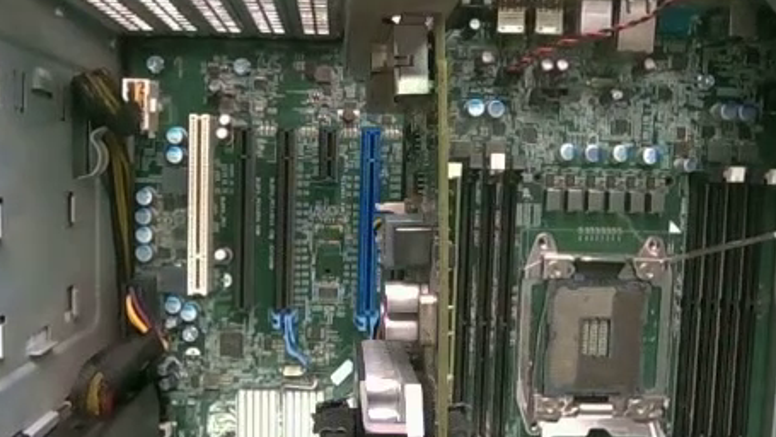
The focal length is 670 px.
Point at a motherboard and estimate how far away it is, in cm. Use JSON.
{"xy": [613, 181], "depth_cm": 33.3}
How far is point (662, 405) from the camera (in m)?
0.340
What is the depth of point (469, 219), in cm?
33.1
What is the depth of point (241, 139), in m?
0.321
